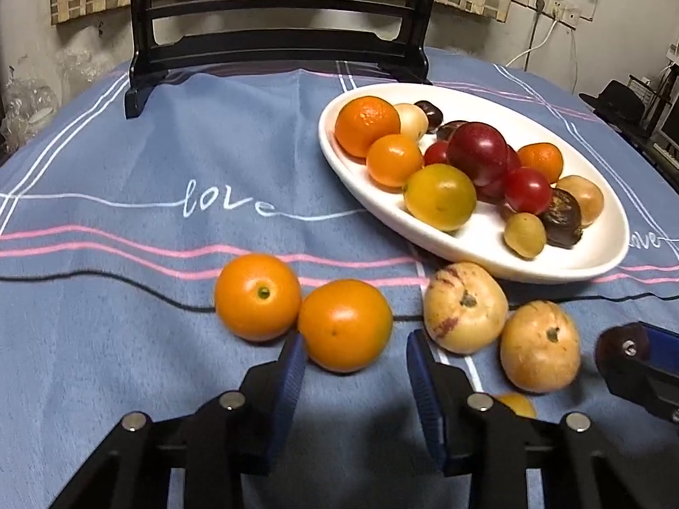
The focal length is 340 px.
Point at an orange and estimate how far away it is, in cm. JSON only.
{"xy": [255, 288], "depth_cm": 12.4}
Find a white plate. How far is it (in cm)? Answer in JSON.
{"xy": [601, 249], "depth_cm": 19.3}
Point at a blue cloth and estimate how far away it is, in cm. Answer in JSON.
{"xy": [237, 123], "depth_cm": 25.9}
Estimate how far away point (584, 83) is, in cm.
104.0
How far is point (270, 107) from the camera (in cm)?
28.3
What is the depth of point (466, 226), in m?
0.206
